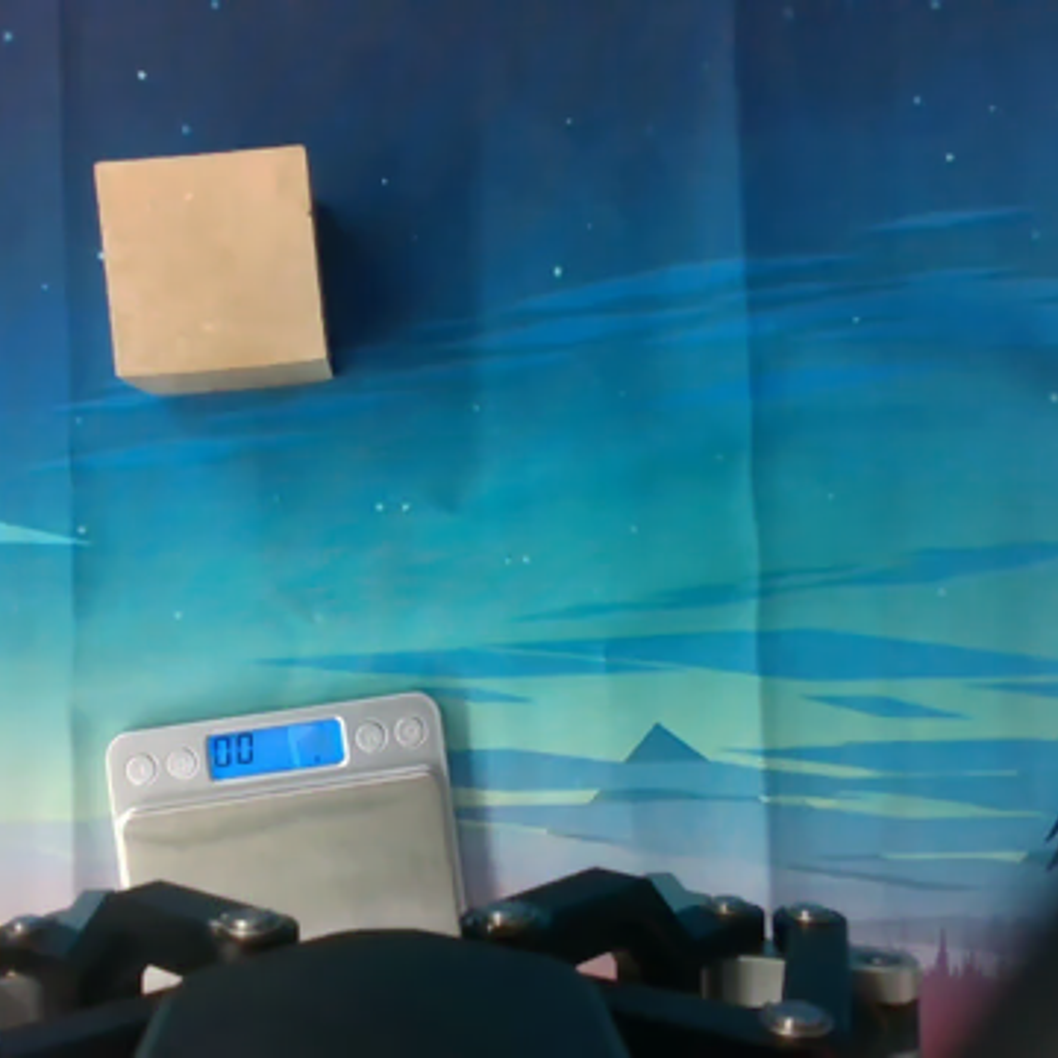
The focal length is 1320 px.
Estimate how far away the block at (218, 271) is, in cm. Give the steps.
Physical size ~ 5.9 cm
Edges: (106, 283), (316, 261)
Apparent size = sqrt((316 - 106)**2 + (283 - 261)**2) = 211 px
Depth = focal length * physical size / apparent size = 1320 * 5.9 / 211 = 36.9 cm
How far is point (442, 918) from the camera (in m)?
0.416
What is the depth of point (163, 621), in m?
0.426
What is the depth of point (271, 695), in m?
0.426
